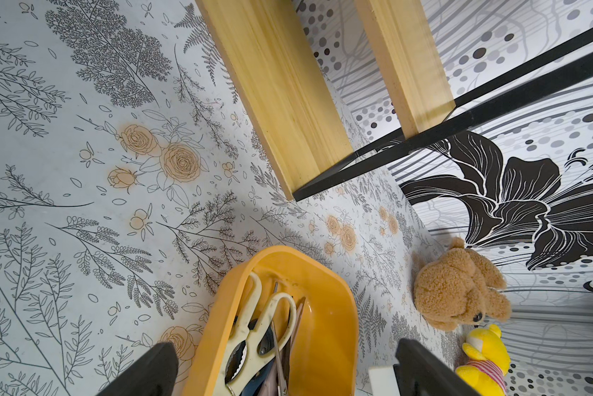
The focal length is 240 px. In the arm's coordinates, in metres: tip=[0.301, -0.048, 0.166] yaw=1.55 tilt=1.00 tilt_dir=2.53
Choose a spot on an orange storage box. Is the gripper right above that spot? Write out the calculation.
Orange storage box: pixel (324, 358)
Spot straight below the gripper: (164, 320)
Gap right in the picture ≈ 0.172 m
Gap up in the picture ≈ -0.045 m
Picture right, in the arm's axes = (cos(yaw), sin(yaw)) = (cos(1.55), sin(1.55)) = (0.021, 1.000)
Picture up, in the arm's axes = (-sin(yaw), cos(yaw)) = (-1.000, 0.021)
Move = gap right × picture right + gap up × picture up = 0.172 × (0.021, 1.000) + (-0.045) × (-1.000, 0.021) = (0.049, 0.171) m
New position = tip + move = (0.301, -0.048) + (0.049, 0.171) = (0.350, 0.123) m
Length of the move = √(0.049² + 0.171²) = 0.178 m
Lined up (within 0.02 m)? 0.178 ≥ 0.02, so no
